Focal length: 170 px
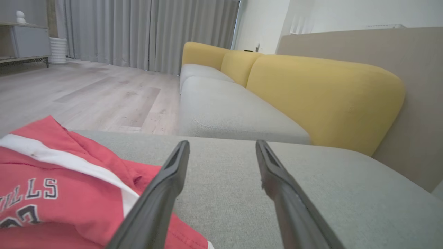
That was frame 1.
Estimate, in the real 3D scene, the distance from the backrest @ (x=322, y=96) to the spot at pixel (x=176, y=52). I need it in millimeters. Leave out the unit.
3139
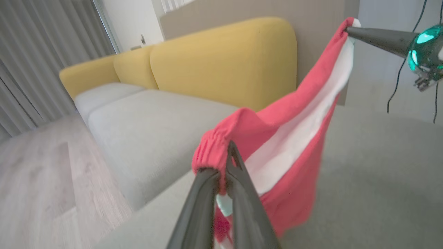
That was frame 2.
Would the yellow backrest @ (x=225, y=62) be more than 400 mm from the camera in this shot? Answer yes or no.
yes
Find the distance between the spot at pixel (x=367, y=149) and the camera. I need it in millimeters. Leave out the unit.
373
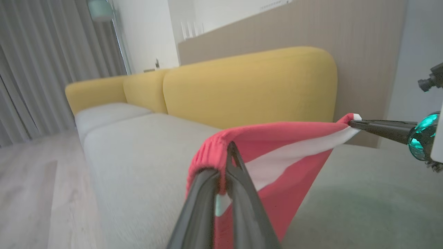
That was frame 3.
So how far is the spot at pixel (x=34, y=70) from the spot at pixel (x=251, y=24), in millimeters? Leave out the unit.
3009
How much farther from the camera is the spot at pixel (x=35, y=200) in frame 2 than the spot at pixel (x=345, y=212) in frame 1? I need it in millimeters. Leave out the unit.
729
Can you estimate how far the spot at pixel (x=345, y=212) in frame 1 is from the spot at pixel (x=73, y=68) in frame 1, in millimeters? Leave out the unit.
3241
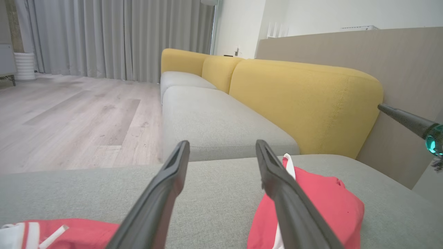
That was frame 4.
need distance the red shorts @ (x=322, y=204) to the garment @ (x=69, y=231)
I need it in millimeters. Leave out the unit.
346
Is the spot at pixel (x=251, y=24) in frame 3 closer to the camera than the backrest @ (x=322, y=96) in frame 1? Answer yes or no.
no
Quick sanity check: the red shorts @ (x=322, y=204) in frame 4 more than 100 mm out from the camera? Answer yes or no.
yes
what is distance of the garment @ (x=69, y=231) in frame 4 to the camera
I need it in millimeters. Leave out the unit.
156
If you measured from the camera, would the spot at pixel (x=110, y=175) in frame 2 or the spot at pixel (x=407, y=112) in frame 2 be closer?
spot at pixel (x=407, y=112) in frame 2
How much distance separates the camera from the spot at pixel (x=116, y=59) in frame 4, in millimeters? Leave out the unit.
2956
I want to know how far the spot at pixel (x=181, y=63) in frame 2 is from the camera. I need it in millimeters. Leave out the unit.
1061
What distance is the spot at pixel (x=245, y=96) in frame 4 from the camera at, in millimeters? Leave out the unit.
1347
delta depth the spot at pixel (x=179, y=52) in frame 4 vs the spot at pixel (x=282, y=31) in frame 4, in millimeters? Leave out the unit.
802
